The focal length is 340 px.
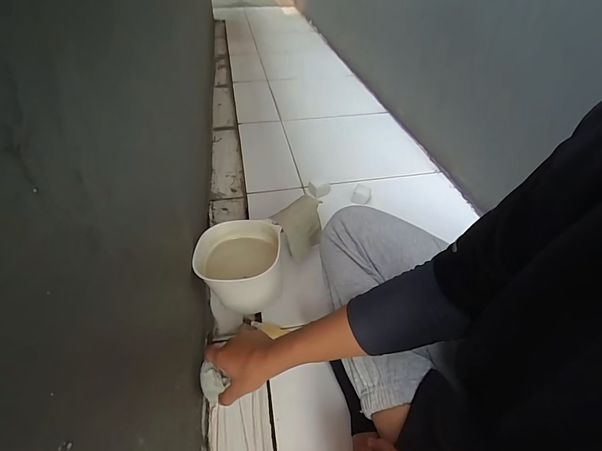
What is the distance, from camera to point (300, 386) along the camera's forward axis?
19.76 inches

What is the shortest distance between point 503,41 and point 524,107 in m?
0.15

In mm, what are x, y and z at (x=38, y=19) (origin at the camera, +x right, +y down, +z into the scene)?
(-341, -269, 441)

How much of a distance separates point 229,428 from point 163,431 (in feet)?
0.35

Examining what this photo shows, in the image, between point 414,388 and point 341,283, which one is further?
point 341,283

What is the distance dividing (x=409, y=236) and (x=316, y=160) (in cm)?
88.5

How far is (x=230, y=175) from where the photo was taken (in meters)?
0.94

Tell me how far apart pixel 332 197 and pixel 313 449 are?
59.1 centimetres

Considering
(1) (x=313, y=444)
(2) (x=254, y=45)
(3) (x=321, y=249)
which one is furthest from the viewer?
(2) (x=254, y=45)

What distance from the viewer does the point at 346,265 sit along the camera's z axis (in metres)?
0.48

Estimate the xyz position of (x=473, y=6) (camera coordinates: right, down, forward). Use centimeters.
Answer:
(17.5, -22.2, 34.4)

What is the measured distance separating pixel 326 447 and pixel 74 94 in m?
0.59

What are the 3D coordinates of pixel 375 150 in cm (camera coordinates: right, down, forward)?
(29.8, -30.0, 135.8)

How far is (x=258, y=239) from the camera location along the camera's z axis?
0.64 metres

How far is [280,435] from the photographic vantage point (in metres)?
0.47

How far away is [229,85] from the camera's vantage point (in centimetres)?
133.7

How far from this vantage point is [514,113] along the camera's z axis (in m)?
0.52

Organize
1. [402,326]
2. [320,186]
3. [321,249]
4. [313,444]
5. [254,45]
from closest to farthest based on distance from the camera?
[402,326] < [313,444] < [321,249] < [320,186] < [254,45]

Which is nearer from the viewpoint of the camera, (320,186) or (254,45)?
(320,186)

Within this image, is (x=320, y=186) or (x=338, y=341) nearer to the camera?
(x=338, y=341)

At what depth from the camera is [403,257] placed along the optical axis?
45.9 cm

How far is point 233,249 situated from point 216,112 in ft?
2.46

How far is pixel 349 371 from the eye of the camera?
0.46m
